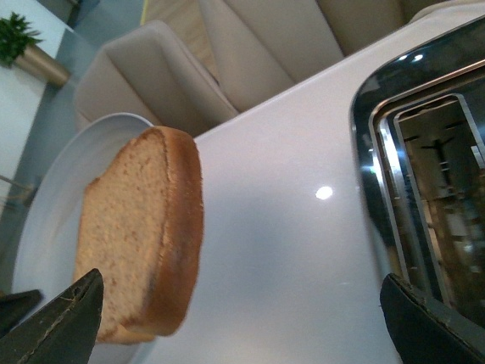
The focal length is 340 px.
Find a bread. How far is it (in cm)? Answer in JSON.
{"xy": [142, 230], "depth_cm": 16.3}
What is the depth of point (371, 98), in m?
0.245
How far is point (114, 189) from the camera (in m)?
0.215
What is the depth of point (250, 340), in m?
0.447
